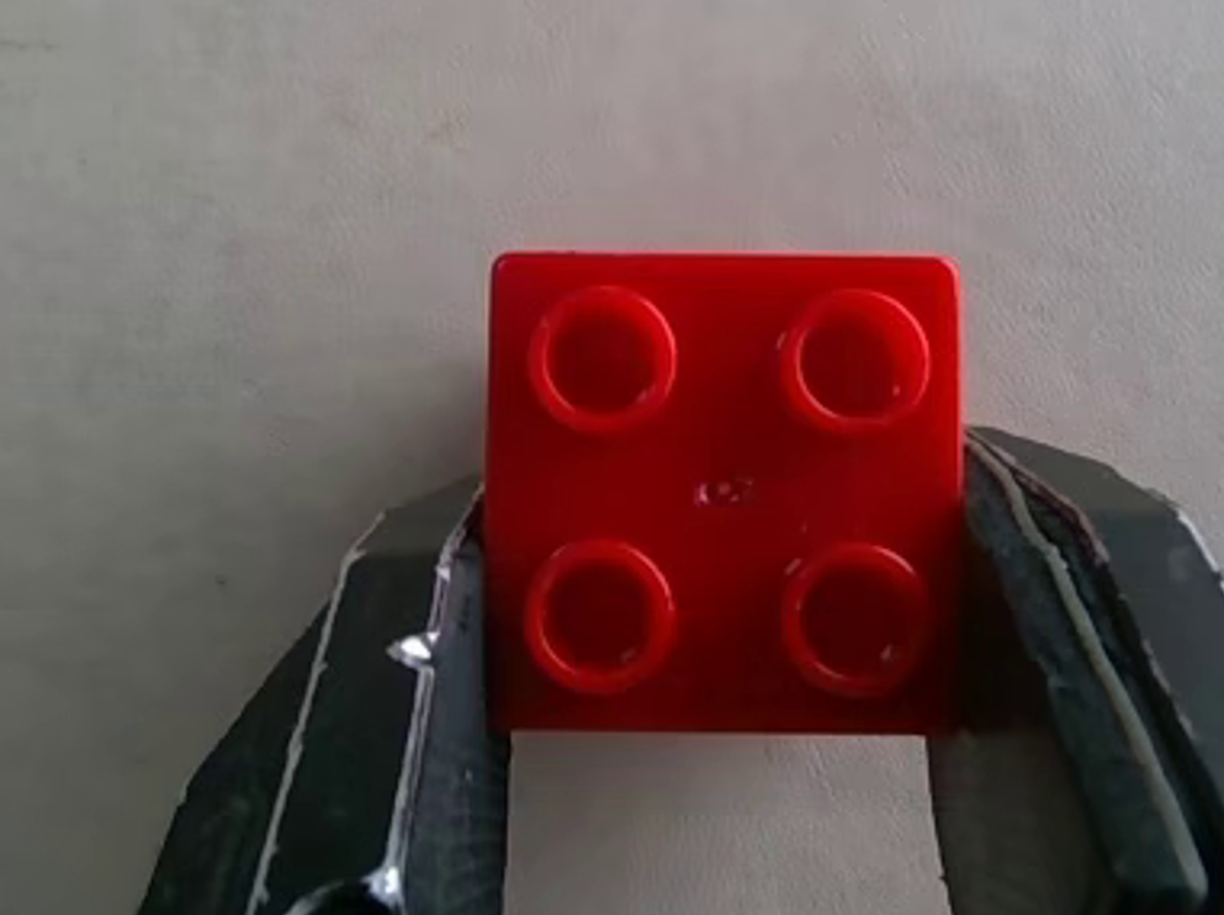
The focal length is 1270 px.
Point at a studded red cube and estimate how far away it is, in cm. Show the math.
Location: (724, 447)
Edges: (486, 492), (962, 492)
Apparent size = 962 - 486 = 476 px
True size ~ 3.1 cm
Depth = focal length * true size / apparent size = 1270 * 3.1 / 476 = 8.3 cm
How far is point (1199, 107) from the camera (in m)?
0.124
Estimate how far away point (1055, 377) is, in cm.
11.6
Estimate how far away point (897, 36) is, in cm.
12.6
